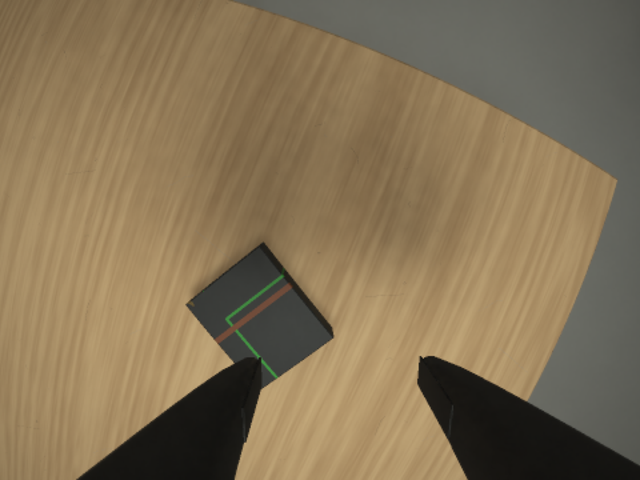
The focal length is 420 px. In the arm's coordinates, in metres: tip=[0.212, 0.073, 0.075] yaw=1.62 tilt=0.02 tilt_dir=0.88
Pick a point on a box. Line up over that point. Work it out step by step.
Box: pixel (262, 315)
Going straight down, the gripper lands at: (326, 290)
Offset right in the picture ≈ -0.044 m
Offset up in the picture ≈ -0.011 m
Picture right, in the arm's axes = (cos(yaw), sin(yaw)) = (cos(1.62), sin(1.62)) = (-0.049, 0.999)
Picture up, in the arm's axes = (-sin(yaw), cos(yaw)) = (-0.999, -0.049)
Move = offset right * picture right + offset up * picture up = -0.044 * (-0.049, 0.999) + (-0.011) * (-0.999, -0.049) = (0.013, -0.043) m
Goal = tip + move = (0.212, 0.073) + (0.013, -0.043) = (0.225, 0.030) m
Length of the move = sqrt(0.013^2 + (-0.043)^2) = 0.045 m
Already lined up (within 0.02 m)? 0.045 >= 0.02, so no
